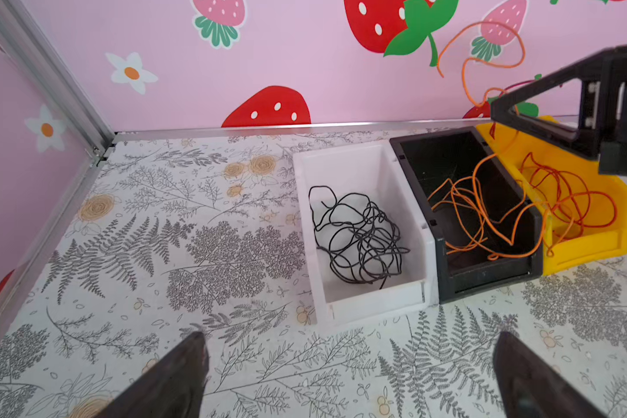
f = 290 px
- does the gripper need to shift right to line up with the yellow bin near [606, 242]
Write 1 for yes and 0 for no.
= 1
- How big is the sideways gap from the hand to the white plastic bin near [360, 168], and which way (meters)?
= right by 0.014
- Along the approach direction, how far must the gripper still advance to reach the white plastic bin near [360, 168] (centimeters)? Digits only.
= 28.0
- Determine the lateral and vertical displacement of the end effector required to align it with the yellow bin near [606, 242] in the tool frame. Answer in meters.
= right by 0.294; down by 0.121
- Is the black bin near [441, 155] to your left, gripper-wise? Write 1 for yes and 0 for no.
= 0
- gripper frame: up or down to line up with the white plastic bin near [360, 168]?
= down
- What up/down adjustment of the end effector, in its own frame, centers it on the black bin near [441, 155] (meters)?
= down by 0.064
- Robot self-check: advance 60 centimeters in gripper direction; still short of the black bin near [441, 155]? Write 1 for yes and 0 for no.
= 0
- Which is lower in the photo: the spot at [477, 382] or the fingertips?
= the spot at [477, 382]
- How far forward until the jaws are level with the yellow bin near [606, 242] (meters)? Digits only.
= 0.203
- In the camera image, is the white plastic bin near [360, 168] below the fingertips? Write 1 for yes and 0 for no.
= 0
